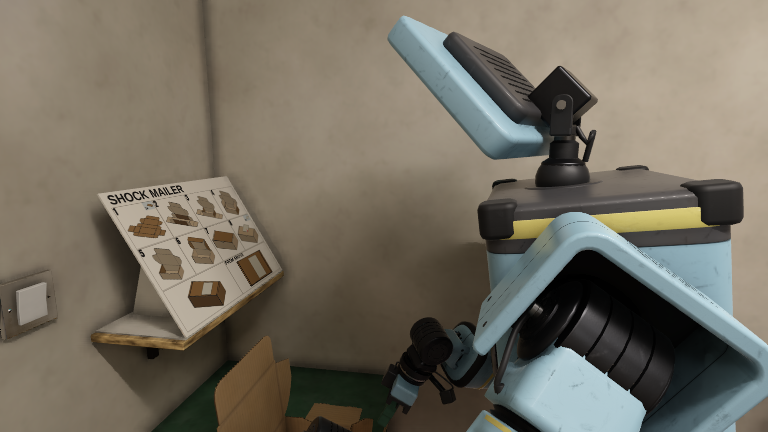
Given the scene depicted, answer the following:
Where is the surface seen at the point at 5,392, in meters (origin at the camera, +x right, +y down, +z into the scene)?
(-0.580, 0.271, 0.639)

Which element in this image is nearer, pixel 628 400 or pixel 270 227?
pixel 628 400

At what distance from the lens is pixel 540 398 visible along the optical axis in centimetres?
31.3

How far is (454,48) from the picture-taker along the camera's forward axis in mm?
545

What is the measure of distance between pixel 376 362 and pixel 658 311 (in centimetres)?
89.2

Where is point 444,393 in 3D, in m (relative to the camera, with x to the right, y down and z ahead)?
(0.118, 0.347, 0.815)

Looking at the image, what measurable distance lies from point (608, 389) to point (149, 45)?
3.411ft

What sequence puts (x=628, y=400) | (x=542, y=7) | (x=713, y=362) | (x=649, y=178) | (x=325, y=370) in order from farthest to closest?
(x=325, y=370) → (x=542, y=7) → (x=649, y=178) → (x=713, y=362) → (x=628, y=400)

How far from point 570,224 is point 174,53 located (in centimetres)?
99.9

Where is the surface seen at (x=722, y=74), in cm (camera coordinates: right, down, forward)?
(74.2, -31.0, 91.4)

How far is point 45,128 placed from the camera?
0.69 meters

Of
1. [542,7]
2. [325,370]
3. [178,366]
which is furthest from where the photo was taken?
[325,370]

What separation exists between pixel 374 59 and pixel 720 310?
0.91 meters

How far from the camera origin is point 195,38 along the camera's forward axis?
3.511ft

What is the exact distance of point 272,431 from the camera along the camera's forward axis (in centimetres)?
82.2

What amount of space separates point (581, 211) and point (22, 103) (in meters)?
0.82

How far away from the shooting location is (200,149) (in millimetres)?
1103

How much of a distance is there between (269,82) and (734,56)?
1079 millimetres

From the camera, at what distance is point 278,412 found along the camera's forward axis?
0.85 metres

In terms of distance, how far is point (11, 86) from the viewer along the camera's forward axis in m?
0.64

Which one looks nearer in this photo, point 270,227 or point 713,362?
point 713,362

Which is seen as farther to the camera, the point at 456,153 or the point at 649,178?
the point at 456,153

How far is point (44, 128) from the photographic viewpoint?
688mm
